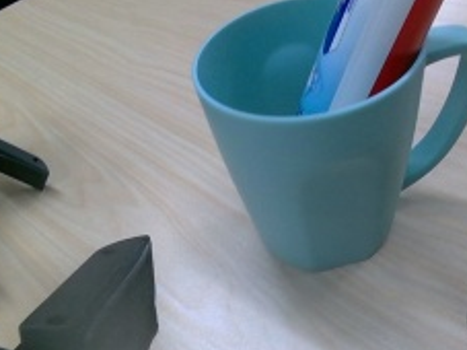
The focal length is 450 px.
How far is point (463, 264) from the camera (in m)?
0.214
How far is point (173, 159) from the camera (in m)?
0.294
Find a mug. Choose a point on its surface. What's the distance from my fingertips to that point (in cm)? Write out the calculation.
Where the fingertips would meet: at (307, 268), depth ≈ 11.2 cm
Mug: at (332, 163), depth ≈ 15.7 cm
Ahead = object depth − fingertip depth = 15.7 − 11.2 = 4.5 cm
Right of the fingertips ≈ 1.2 cm
Down from the fingertips ≈ -3.3 cm
Distance = √(ahead² + right² + down²) = √(4.5² + 1.2² + (-3.3)²) = 5.7 cm
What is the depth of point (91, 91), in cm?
37.0
